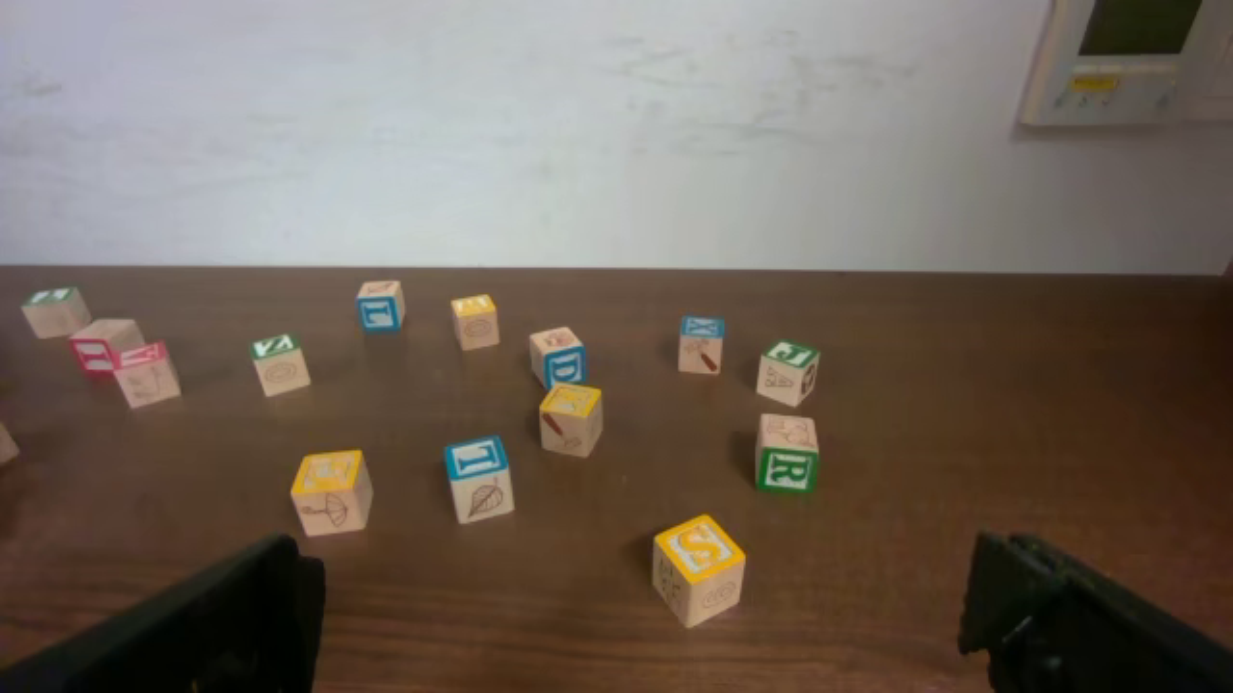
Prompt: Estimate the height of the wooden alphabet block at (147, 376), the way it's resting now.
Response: 3.2 centimetres

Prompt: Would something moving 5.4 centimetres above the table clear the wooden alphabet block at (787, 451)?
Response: Yes

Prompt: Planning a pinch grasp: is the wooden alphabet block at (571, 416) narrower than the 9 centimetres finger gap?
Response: Yes

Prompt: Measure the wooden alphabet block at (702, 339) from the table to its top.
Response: 3.4 centimetres

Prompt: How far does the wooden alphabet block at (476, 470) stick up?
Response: 3.4 centimetres

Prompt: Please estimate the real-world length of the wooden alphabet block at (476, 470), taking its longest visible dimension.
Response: 4.1 centimetres

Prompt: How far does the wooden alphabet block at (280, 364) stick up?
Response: 3.2 centimetres

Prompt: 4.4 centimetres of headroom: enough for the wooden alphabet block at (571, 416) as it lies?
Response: Yes

